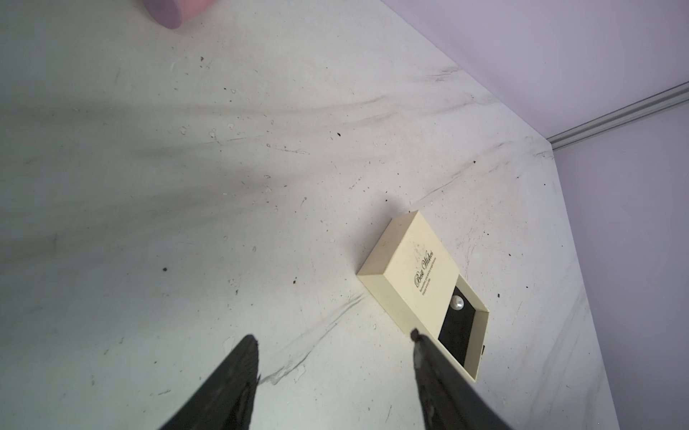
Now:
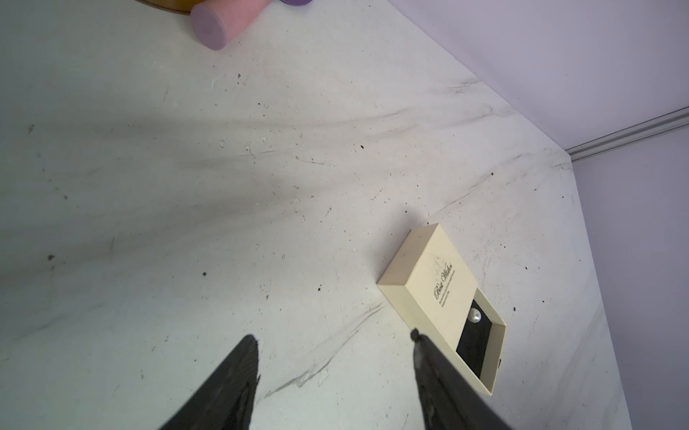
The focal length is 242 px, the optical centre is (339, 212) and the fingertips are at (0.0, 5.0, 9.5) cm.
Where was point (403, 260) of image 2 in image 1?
[382, 250]
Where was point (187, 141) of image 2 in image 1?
[143, 128]
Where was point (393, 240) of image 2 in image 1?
[373, 230]
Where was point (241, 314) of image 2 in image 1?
[207, 311]
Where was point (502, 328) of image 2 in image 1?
[485, 314]
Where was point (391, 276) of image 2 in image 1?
[370, 266]
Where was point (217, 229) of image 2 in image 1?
[179, 222]
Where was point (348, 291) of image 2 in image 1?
[325, 282]
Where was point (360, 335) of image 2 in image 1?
[339, 327]
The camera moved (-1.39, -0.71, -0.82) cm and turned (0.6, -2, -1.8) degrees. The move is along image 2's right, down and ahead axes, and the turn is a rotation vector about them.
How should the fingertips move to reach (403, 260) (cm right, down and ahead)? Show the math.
In image 1: (382, 250)
Lens distortion: small
Without the rotation = (382, 250) rotated by (-0.6, 2, 1.8) degrees = (390, 254)
Disparity in x = 390 − 403 = -13 px
Pixels from centre = 390 − 339 = 51 px
Depth = (focal length × move right − pixels from centre × move ahead) / disparity = (242 × (-1.39) − 51 × (-0.82)) / (-13) = (-336.38 − (-41.82)) / (-13) = -294.56 / (-13) = 22.7 cm
Right of the camera ≈ 6.0 cm
Down from the camera ≈ 4.3 cm
From the fingertips = (right, down, depth) − fingertips = (6.0, 4.3, 22.7) − (0.0, 5.0, 9.5) = (6.0, -0.7, 13.2) cm
Would the fingertips close on that exact spot? no
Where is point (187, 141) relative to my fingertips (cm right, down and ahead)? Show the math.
In image 1: (143, 128)
Lens distortion: small
Without the rotation = (143, 128) rotated by (-0.6, 2, 1.8) degrees = (160, 127)
Disparity in x = 160 − 187 = -27 px
Pixels from centre = 160 − 339 = -179 px
Depth = (focal length × move right − pixels from centre × move ahead) / disparity = (242 × (-1.39) − (-179) × (-0.82)) / (-27) = (-336.38 − 146.78) / (-27) = -483.16 / (-27) = 17.9 cm
Right of the camera ≈ -11.2 cm
Down from the camera ≈ -4.9 cm
From the fingertips = (right, down, depth) − fingertips = (-11.2, -4.9, 17.9) − (0.0, 5.0, 9.5) = (-11.2, -9.9, 8.4) cm
Would the fingertips close on that exact spot? no
